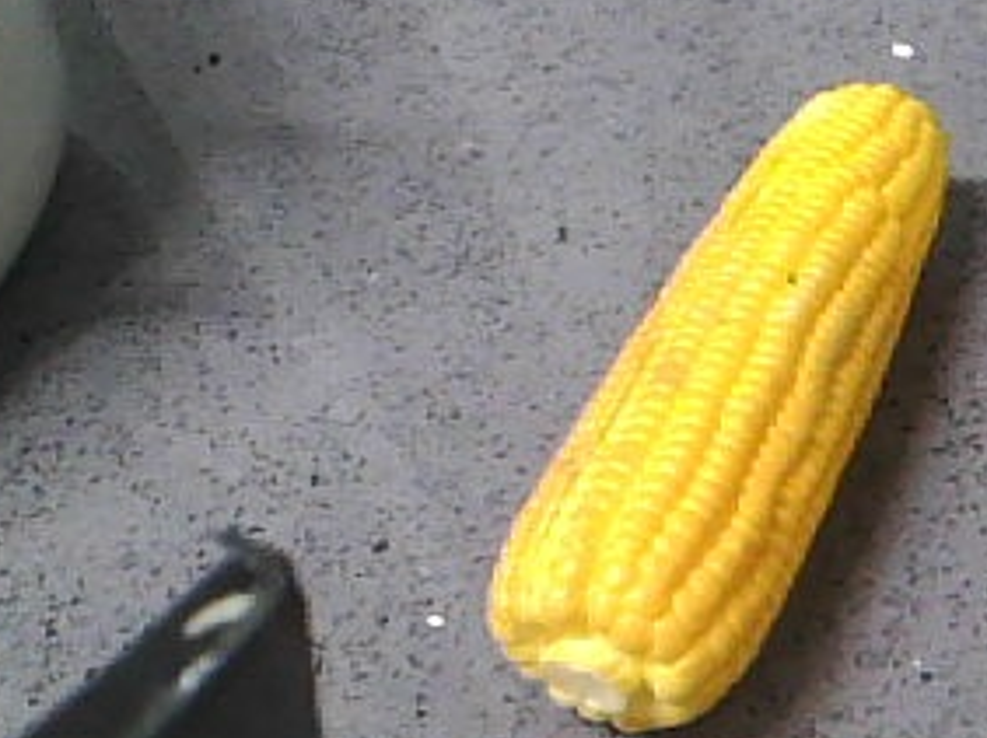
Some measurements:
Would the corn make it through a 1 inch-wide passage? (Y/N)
N
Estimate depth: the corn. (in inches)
11.6
